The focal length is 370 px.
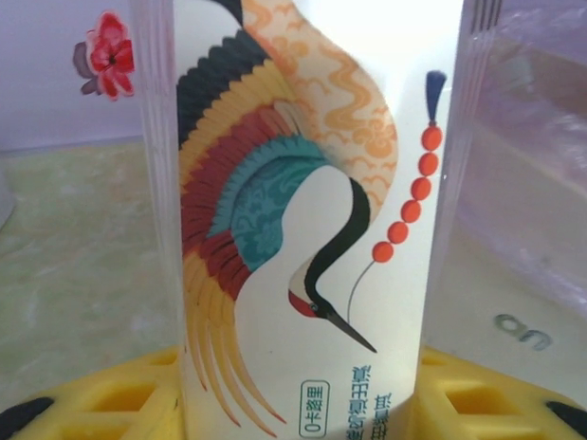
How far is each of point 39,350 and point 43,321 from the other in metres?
0.029

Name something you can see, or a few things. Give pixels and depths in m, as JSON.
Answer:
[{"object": "glossy crane label", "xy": [291, 204], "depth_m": 0.055}]

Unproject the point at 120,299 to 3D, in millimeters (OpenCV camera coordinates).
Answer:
(-178, 81, 380)

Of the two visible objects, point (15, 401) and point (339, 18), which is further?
point (15, 401)

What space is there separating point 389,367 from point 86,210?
0.474 m

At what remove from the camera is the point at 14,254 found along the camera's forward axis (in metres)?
0.386

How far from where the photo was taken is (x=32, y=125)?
1.680 feet

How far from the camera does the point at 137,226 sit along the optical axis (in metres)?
0.454

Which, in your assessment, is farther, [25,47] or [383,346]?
[25,47]

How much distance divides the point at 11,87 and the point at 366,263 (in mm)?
582

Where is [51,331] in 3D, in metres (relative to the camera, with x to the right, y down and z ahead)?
(-0.224, 0.103, 0.339)

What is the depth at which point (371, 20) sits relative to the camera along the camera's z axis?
4.9cm

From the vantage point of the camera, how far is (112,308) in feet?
1.213

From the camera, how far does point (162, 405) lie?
6.3 centimetres

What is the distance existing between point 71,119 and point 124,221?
204 mm

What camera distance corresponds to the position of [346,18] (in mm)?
49

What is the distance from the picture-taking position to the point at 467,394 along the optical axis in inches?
2.79
